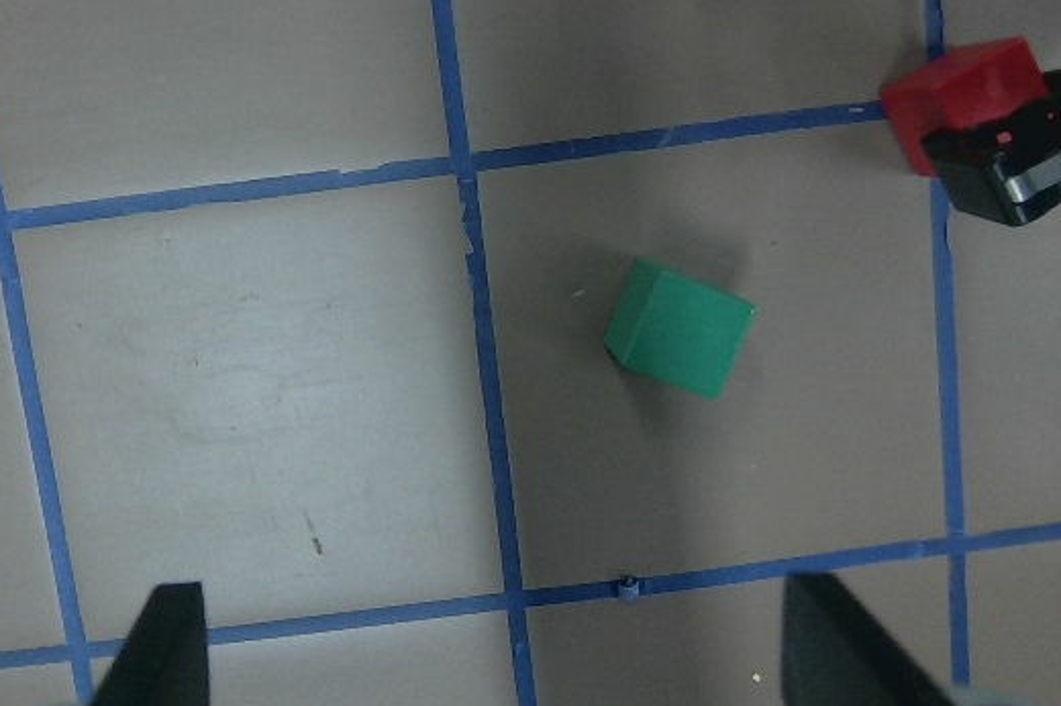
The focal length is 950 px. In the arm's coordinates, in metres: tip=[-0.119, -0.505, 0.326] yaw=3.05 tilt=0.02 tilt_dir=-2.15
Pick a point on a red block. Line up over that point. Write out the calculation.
Red block: pixel (972, 86)
Spot straight below the gripper: (437, 307)
Gap right in the image ≈ 0.242 m
Gap up in the image ≈ 0.104 m
Image right, in the arm's axes = (cos(yaw), sin(yaw)) = (cos(3.05), sin(3.05)) = (-0.996, 0.091)
Image up, in the arm's axes = (-sin(yaw), cos(yaw)) = (-0.091, -0.996)
Move = gap right * image right + gap up * image up = 0.242 * (-0.996, 0.091) + 0.104 * (-0.091, -0.996) = (-0.250, -0.082) m
Goal = tip + move = (-0.119, -0.505) + (-0.250, -0.082) = (-0.369, -0.587) m
Distance to move = sqrt((-0.250)^2 + (-0.082)^2) = 0.263 m
Lined up before the move (within 0.02 m)? 0.263 >= 0.02, so no
